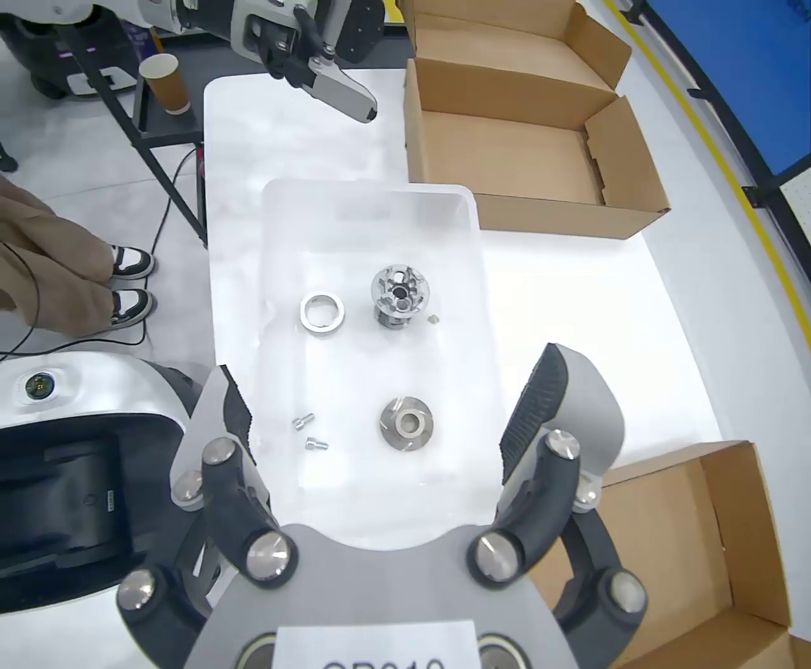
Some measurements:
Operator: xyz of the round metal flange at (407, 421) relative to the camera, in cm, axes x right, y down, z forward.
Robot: (0.6, 9.5, 31.5)
